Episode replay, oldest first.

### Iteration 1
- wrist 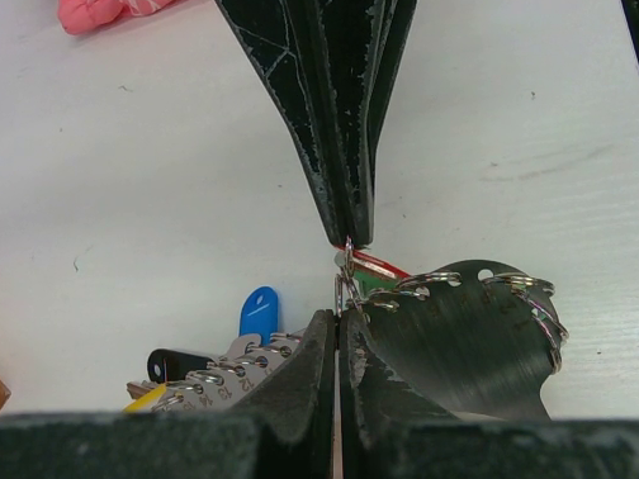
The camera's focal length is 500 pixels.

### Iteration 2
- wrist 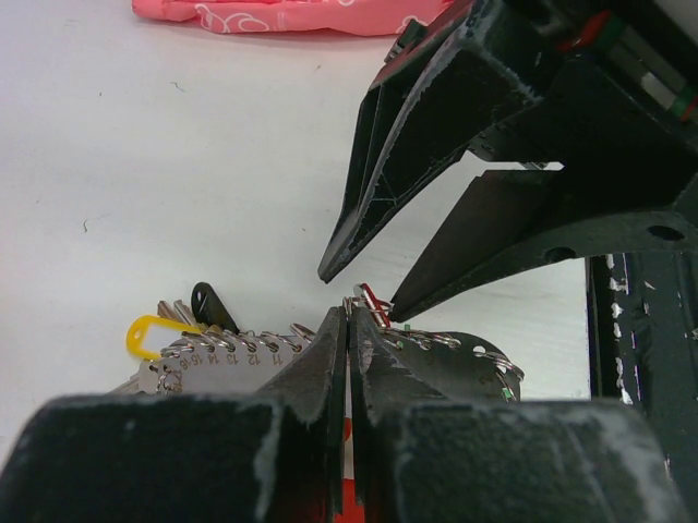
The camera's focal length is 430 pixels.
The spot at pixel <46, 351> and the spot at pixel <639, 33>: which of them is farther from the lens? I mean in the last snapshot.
The spot at pixel <46, 351>.

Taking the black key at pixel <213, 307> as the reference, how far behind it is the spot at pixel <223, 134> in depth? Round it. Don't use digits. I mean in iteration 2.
Seven centimetres.

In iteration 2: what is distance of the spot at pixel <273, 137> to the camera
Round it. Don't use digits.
Thirty centimetres.

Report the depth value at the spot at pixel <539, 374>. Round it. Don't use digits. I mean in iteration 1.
Thirteen centimetres.

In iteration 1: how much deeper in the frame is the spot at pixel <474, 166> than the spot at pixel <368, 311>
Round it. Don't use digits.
Eight centimetres.

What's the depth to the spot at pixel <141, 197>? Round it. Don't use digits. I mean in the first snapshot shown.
Thirty centimetres.

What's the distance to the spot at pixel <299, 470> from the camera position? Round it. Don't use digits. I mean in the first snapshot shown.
Four centimetres.

